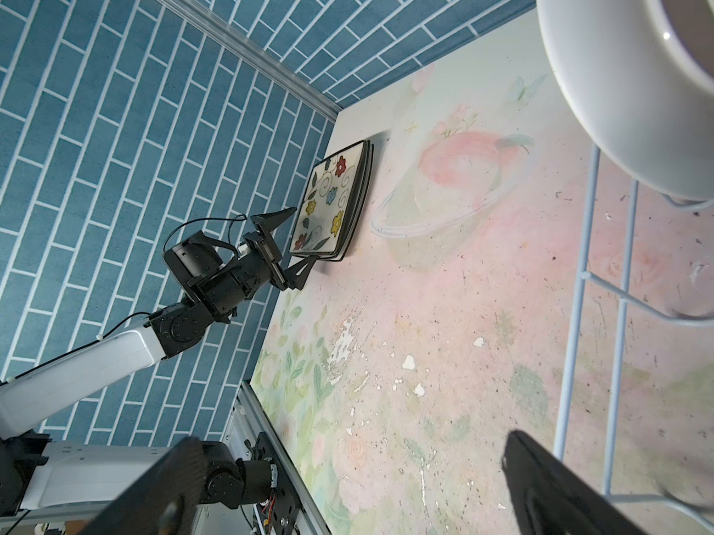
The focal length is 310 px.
**Question:** What's the distance between the gripper's fingertips and the dish rack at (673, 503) (millimeters)? Answer in JSON.
**Answer:** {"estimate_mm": 251}

